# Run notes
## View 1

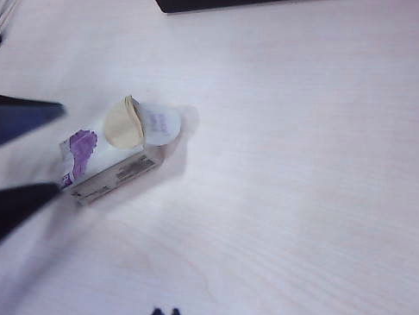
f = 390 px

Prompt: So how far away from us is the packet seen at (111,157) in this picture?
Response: 28.0 centimeters.

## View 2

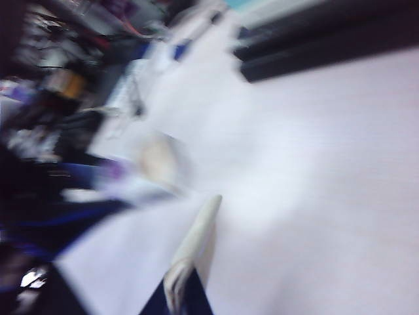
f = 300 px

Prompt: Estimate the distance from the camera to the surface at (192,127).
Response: 42.1 centimeters.

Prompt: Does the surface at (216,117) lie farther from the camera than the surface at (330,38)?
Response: Yes.

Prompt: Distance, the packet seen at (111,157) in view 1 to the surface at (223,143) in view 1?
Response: 8.0 centimeters.

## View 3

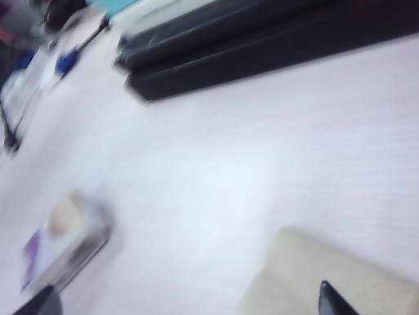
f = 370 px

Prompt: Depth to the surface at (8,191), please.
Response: 50.6 centimeters.

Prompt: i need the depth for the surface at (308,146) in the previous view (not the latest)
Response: 25.8 centimeters.

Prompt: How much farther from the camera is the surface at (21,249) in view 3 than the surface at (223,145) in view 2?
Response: 5.4 centimeters.

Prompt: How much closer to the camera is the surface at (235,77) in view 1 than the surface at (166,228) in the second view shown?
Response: 4.9 centimeters.

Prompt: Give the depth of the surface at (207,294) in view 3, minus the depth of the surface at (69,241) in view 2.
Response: -4.6 centimeters.

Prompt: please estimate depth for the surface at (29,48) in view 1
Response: 49.4 centimeters.

